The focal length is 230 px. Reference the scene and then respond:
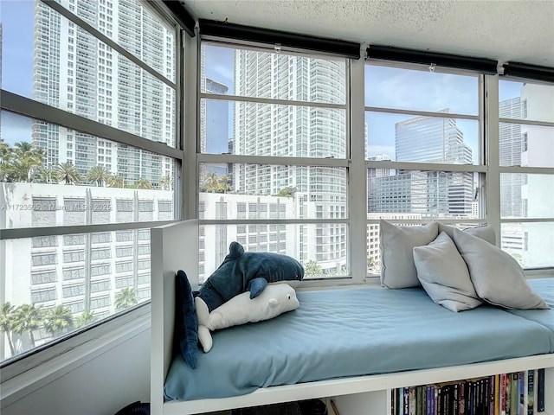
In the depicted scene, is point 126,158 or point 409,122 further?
point 409,122

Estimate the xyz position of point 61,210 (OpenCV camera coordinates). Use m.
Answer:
(-0.80, 0.01, 0.87)

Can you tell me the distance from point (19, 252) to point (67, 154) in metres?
0.38

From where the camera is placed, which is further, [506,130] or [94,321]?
[506,130]

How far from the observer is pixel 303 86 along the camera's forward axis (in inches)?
69.9

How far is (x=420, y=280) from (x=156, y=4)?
2224 mm

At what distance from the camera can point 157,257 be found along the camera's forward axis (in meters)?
0.76

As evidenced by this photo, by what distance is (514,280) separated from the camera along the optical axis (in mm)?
1288

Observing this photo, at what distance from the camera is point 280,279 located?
1.38m

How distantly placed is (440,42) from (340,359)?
7.37ft

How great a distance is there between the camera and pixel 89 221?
3.15 ft

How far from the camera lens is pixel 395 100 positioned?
75.2 inches

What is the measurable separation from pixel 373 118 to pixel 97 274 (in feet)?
6.67

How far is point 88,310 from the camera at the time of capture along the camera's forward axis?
38.2 inches

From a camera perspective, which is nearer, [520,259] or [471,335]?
[471,335]

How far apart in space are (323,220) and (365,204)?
1.20ft

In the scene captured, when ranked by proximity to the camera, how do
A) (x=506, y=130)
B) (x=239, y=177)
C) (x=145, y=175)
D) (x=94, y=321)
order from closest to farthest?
(x=94, y=321)
(x=145, y=175)
(x=239, y=177)
(x=506, y=130)

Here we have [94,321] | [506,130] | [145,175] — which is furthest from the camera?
[506,130]

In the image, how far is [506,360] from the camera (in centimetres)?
103

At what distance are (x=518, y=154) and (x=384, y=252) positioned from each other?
1676 millimetres

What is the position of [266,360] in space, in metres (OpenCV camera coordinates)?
(-0.04, 0.56, 0.85)

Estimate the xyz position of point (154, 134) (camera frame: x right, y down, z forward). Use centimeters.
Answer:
(-70, -42, 133)

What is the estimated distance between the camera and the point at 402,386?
936 millimetres
